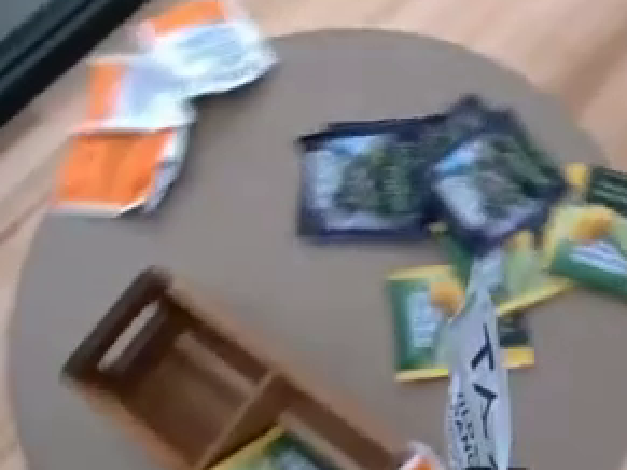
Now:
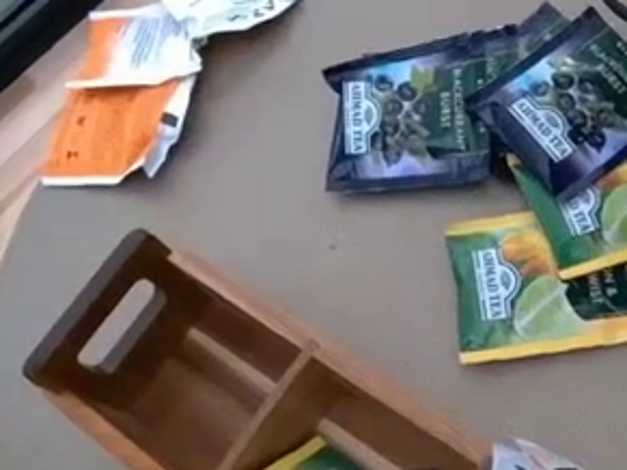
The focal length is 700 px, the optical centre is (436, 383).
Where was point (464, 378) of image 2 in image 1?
[396, 389]
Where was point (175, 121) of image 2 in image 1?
[171, 166]
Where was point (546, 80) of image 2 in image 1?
[468, 164]
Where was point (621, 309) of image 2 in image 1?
[514, 343]
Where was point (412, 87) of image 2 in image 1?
[367, 159]
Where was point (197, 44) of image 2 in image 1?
[187, 100]
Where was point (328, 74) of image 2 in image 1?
[302, 140]
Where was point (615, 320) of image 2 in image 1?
[509, 350]
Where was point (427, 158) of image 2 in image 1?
[376, 216]
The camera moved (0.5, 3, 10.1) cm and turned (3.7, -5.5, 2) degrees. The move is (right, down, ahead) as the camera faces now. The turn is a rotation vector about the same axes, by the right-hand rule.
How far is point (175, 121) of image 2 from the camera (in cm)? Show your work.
Same point in image 1: (171, 166)
Lens distortion: small
Without the rotation = (171, 166) rotated by (-3.7, 5.5, -2) degrees = (243, 228)
Disparity in y = 228 − 121 = 107 px
Pixels from centre = 228 − 383 = -155 px
Depth = (focal length × move down − pixels from centre × move ahead) ÷ disparity = (700 × 3 − (-155) × 10.1) ÷ 107 = (2100 − (-1565.5)) ÷ 107 = 3665.5 ÷ 107 = 34.3 cm
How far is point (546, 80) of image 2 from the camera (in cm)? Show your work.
Same point in image 1: (468, 164)
Lens distortion: small
Without the rotation = (468, 164) rotated by (-3.7, 5.5, -2) degrees = (528, 209)
Disparity in y = 209 − 80 = 129 px
Pixels from centre = 209 − 383 = -174 px
Depth = (focal length × move down − pixels from centre × move ahead) ÷ disparity = (700 × 3 − (-174) × 10.1) ÷ 129 = (2100 − (-1757.4)) ÷ 129 = 3857.4 ÷ 129 = 29.9 cm
